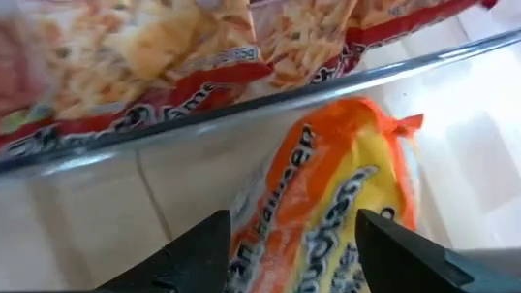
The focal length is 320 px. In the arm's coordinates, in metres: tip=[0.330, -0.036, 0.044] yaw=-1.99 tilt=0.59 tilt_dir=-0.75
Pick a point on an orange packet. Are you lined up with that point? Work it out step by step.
Orange packet: at (321, 213)
Spot straight below the gripper: (302, 226)
Error right in the picture ≈ 0.005 m
Error up in the picture ≈ 0.004 m
Picture right, in the arm's axes = (cos(yaw), sin(yaw)) = (cos(-1.99), sin(-1.99)) = (-0.407, -0.913)
Picture up, in the arm's axes = (-sin(yaw), cos(yaw)) = (0.913, -0.407)
Move = error right * picture right + error up * picture up = 0.005 * (-0.407, -0.913) + 0.004 * (0.913, -0.407) = (0.002, -0.006) m
Target = tip + move = (0.330, -0.036) + (0.002, -0.006) = (0.332, -0.042) m
Distance to move = sqrt(0.002^2 + (-0.006)^2) = 0.006 m
Lined up (within 0.02 m)? 0.006 < 0.02, so yes
